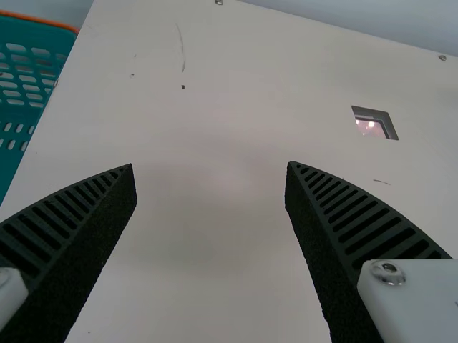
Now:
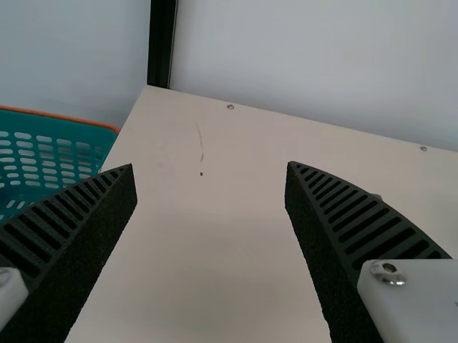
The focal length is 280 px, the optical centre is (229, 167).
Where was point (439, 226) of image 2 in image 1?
[446, 147]
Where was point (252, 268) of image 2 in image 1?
[241, 194]
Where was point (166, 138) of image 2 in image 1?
[138, 41]
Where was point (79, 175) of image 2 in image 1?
[45, 89]
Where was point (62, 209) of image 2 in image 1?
on the gripper
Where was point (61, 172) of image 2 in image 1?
[23, 86]
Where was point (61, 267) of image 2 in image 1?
on the gripper
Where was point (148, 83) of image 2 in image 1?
out of view
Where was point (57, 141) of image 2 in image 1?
[7, 46]
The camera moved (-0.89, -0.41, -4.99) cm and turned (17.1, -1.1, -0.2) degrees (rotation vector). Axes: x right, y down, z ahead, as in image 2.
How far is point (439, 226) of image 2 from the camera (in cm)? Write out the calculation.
In image 1: (446, 147)
Lens distortion: small
Corrected for the turn = (446, 147) rotated by (-17.1, 1.1, 0.2) degrees = (460, 233)
Shift in x = 460 - 439 = 21 px
Pixels from centre = 460 - 229 = 231 px
Depth = (focal length * move right - pixels from centre * move ahead) / shift = (280 * (-0.89) - 231 * (-4.99)) / 21 = (-249.2 - (-1152.69)) / 21 = 903.49 / 21 = 43.0 cm
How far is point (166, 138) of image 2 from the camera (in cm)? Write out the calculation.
In image 1: (138, 41)
Lens distortion: small
Corrected for the turn = (138, 41) rotated by (-17.1, 1.1, 0.2) degrees = (151, 132)
Shift in x = 151 - 166 = -15 px
Pixels from centre = 151 - 229 = -78 px
Depth = (focal length * move right - pixels from centre * move ahead) / shift = (280 * (-0.89) - (-78) * (-4.99)) / (-15) = (-249.2 - 389.22) / (-15) = -638.42 / (-15) = 42.6 cm
